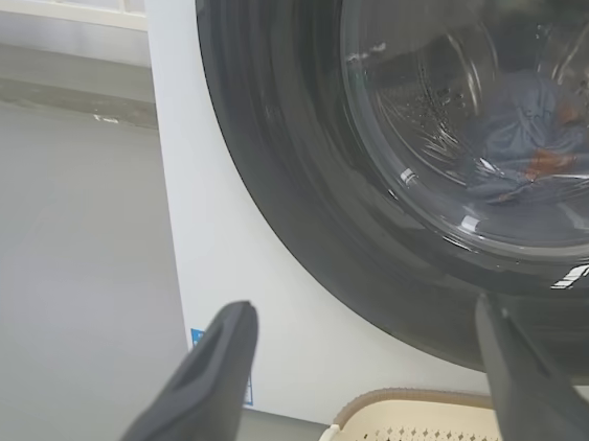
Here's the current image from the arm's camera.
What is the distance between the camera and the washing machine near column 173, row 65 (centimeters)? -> Looks like 43.6 cm.
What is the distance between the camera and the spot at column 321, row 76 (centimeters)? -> Looks like 39.4 cm.
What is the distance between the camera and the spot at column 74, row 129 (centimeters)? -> Looks like 140.4 cm.
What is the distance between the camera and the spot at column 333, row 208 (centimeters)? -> Looks like 42.4 cm.
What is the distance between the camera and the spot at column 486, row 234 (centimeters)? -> Looks like 41.8 cm.
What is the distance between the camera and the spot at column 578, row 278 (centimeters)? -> Looks like 38.6 cm.
